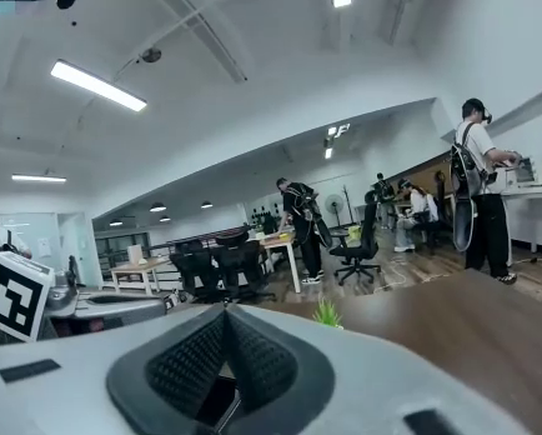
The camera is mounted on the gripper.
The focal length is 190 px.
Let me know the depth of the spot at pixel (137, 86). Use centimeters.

220

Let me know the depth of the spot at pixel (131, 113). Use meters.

2.71

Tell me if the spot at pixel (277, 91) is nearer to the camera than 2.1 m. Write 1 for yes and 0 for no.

0

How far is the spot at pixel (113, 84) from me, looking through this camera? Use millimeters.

1306

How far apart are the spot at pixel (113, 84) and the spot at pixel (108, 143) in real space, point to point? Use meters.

2.89

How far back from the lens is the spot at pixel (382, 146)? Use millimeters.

4704

